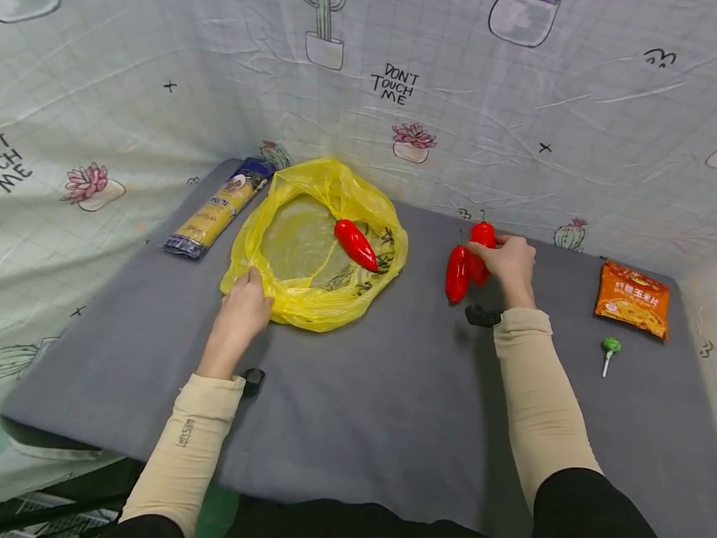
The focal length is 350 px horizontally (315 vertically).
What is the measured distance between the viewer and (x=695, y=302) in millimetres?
630

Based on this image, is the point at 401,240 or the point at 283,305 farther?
the point at 401,240

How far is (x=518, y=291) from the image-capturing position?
467mm

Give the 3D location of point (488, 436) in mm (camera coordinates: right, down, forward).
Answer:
(192, 273, 504)

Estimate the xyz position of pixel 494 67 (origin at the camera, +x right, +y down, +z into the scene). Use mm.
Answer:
(191, -311, 482)

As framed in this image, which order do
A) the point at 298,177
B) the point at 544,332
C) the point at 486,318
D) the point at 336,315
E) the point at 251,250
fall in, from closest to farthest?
the point at 544,332
the point at 486,318
the point at 336,315
the point at 251,250
the point at 298,177

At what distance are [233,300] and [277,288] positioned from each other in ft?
0.379

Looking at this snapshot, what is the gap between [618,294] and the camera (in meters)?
0.638

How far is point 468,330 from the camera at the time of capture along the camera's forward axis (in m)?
0.598

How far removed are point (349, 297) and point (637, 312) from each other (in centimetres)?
53.5

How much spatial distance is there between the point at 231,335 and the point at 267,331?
0.134 m

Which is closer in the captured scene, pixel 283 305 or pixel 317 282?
pixel 283 305

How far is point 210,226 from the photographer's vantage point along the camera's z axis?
63.9cm

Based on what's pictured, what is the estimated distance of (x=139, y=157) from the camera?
22.16 inches

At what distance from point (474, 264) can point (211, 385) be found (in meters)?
0.433

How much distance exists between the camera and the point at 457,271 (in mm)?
627

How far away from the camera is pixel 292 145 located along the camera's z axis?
712 millimetres

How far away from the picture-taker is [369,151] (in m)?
0.682

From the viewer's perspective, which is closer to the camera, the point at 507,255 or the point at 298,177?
the point at 507,255

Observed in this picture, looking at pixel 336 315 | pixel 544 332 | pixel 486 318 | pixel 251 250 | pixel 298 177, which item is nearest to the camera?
pixel 544 332

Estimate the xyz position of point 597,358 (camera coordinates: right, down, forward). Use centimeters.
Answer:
(41.1, 17.0, 57.8)

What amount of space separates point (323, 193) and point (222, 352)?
414 mm

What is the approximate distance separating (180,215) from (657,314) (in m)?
0.937
